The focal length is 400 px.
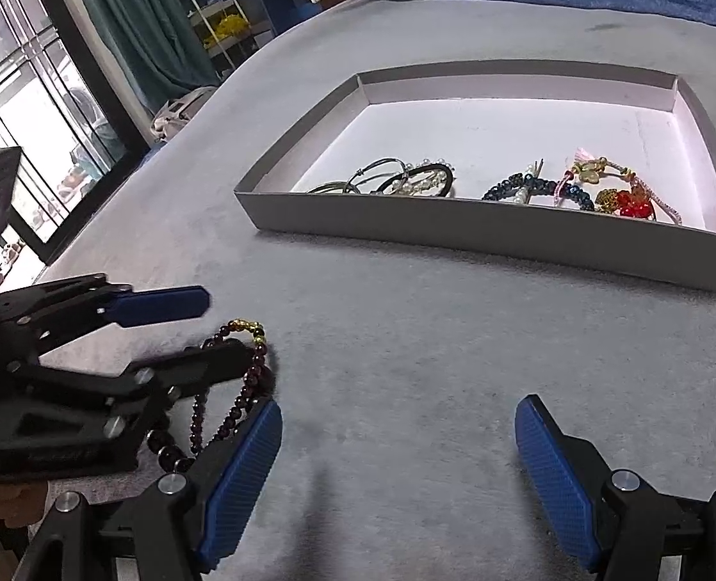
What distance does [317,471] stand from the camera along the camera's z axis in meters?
0.148

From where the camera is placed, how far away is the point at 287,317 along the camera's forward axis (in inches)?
8.34

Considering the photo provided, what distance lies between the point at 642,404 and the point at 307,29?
84.8 cm

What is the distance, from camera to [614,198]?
180 mm

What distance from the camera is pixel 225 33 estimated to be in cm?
179.1

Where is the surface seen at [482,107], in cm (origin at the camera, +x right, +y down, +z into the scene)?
(10.0, -15.4, 29.1)

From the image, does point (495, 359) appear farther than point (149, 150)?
No

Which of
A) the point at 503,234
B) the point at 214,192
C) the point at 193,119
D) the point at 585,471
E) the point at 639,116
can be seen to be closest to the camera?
the point at 585,471

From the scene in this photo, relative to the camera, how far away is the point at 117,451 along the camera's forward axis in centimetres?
10.2

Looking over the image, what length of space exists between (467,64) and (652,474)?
320 mm

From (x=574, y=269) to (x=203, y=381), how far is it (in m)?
0.173

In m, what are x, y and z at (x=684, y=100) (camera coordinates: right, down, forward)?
(0.231, -0.143, 0.185)

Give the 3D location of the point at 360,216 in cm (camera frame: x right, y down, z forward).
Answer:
(0.1, -4.0, 21.1)

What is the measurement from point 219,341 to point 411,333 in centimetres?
10.0

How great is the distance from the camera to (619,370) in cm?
13.0

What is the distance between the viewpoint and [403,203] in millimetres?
188

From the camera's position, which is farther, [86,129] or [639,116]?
[86,129]

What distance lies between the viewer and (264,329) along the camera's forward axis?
0.697 ft

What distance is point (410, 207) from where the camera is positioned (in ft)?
0.619

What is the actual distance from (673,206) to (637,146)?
66 millimetres

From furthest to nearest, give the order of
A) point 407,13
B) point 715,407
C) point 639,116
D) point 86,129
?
point 86,129 → point 407,13 → point 639,116 → point 715,407

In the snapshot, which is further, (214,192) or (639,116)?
(214,192)

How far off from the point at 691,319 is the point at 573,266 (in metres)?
0.064
